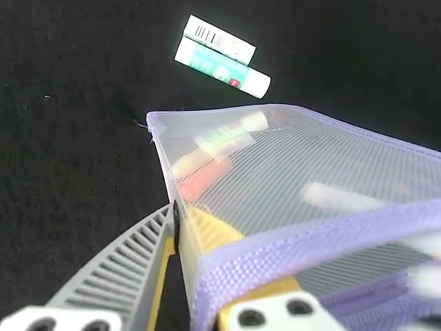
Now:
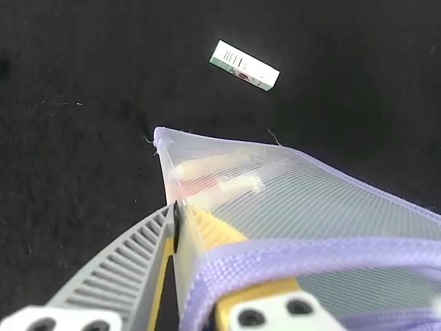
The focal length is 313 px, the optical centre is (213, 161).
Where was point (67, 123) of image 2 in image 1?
[40, 118]
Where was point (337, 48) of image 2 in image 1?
[313, 12]
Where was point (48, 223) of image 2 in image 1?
[33, 220]
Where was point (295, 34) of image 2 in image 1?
[268, 2]
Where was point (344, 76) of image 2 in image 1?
[324, 41]
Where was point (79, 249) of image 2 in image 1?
[68, 244]
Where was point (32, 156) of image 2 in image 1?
[9, 155]
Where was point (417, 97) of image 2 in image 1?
[403, 56]
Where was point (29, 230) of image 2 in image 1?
[15, 229]
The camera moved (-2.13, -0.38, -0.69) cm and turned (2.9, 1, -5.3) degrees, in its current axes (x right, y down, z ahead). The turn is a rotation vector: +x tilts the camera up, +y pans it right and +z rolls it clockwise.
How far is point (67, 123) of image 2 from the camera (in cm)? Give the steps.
Match in image 1: (40, 118)
Lens distortion: small
Corrected for the turn = (40, 118) rotated by (-2.9, -1, 5.3) degrees = (38, 118)
Disparity in x = 38 - 67 = -29 px
Pixels from centre = 38 - 213 = -175 px
Depth = (focal length × move right - pixels from centre × move ahead) / disparity = (313 × (-2.13) - (-175) × (-0.69)) / (-29) = (-666.69 - 120.75) / (-29) = -787.44 / (-29) = 27.2 cm
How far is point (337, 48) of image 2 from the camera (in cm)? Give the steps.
Match in image 1: (313, 12)
Lens distortion: small
Corrected for the turn = (313, 12) rotated by (-2.9, -1, 5.3) degrees = (317, 41)
Disparity in x = 317 - 337 = -20 px
Pixels from centre = 317 - 213 = 104 px
Depth = (focal length × move right - pixels from centre × move ahead) / disparity = (313 × (-2.13) - 104 × (-0.69)) / (-20) = (-666.69 - (-71.76)) / (-20) = -594.93 / (-20) = 29.7 cm
